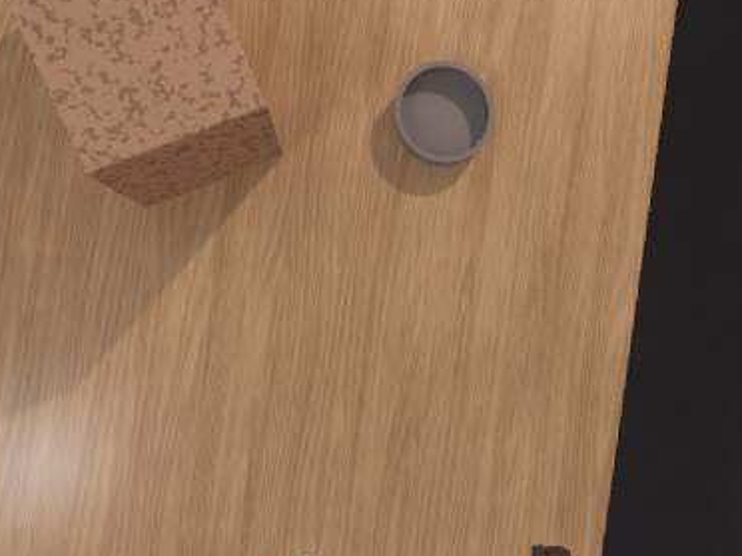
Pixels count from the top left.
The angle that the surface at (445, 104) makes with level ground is 0°.
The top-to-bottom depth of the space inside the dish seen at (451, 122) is 0.9 cm.
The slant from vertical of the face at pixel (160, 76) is 90°.
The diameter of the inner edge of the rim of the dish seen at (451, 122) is 5.0 cm.
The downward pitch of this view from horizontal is 85°.
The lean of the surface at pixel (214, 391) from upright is 90°.
